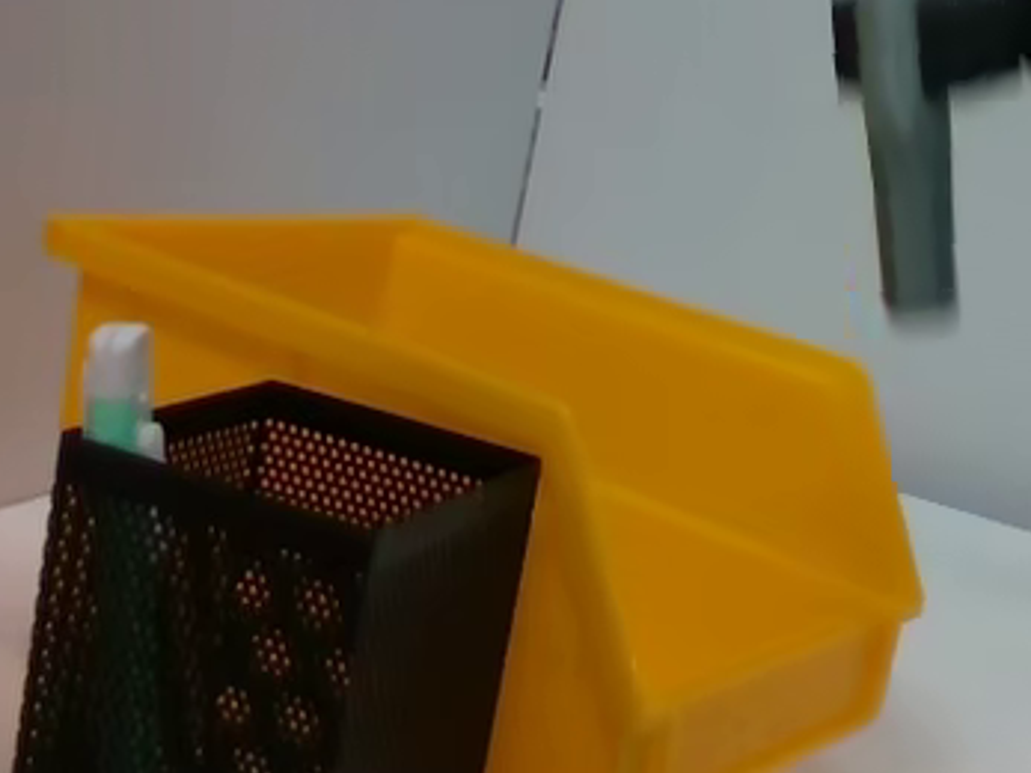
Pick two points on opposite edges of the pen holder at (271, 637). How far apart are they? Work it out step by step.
Physical size ~ 9.5 cm
Opposite edges: (30, 654), (492, 719)
Size in pixels = sqrt((492 - 30)**2 + (719 - 654)**2) = 467 px
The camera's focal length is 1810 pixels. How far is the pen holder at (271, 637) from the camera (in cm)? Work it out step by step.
Distance from the camera = focal length * physical size / size in pixels = 1810 * 9.5 / 467 = 36.8 cm
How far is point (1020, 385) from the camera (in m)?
0.861
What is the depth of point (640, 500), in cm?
54.2
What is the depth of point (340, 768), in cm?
33.9
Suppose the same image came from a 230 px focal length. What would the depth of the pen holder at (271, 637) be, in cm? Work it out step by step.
Distance from the camera = focal length * physical size / size in pixels = 230 * 9.5 / 467 = 4.7 cm
